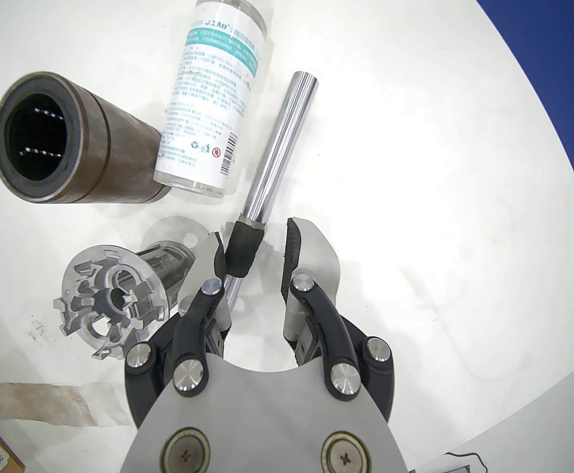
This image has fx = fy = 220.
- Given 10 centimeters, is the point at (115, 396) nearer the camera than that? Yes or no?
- No.
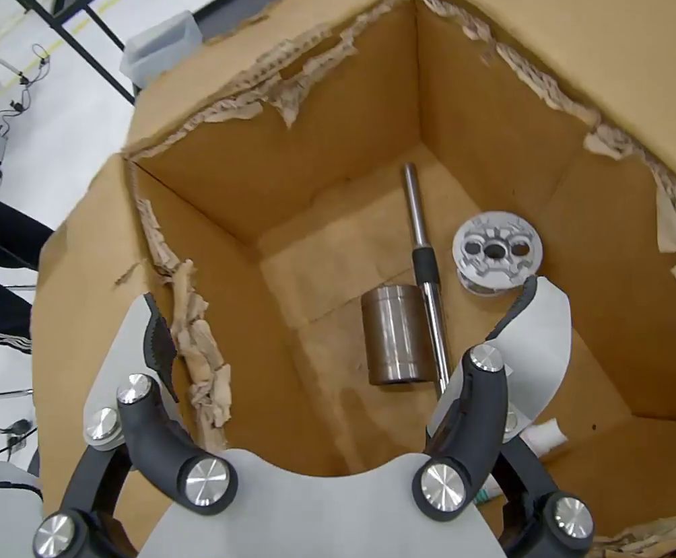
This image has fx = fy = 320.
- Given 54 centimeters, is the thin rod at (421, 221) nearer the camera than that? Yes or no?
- Yes.
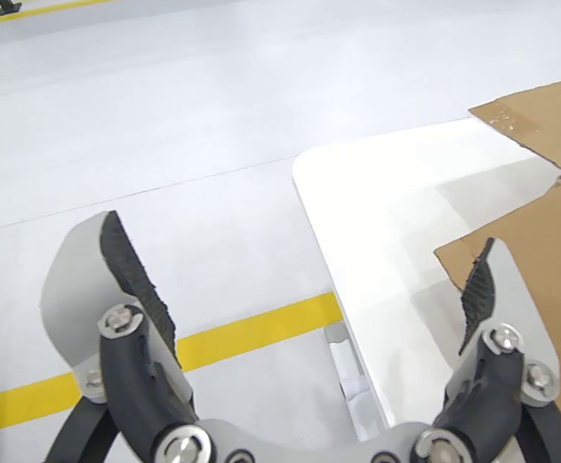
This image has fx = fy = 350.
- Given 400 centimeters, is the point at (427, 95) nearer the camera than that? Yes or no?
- Yes.
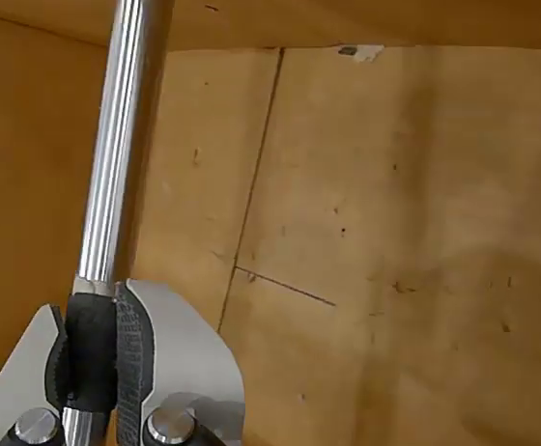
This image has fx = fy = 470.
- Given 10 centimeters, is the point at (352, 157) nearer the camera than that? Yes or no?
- No.
